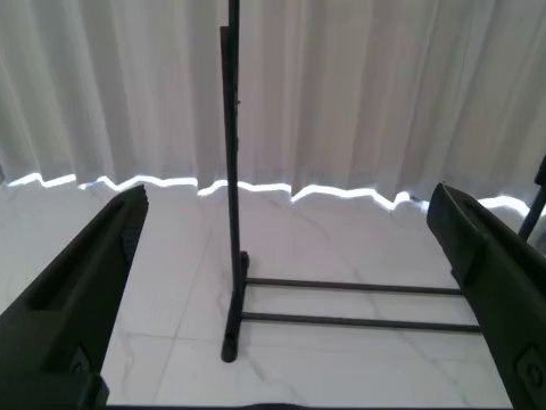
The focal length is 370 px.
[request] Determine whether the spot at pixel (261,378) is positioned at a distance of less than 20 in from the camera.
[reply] No
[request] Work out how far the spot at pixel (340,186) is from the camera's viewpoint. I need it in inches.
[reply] The camera is 65.5 in from the spot at pixel (340,186).
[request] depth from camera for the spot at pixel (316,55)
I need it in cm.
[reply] It's roughly 137.0 cm from the lens.
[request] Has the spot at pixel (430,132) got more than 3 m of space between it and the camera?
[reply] No
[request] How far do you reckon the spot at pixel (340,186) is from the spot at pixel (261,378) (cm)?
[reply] About 98.5 cm, straight-line.
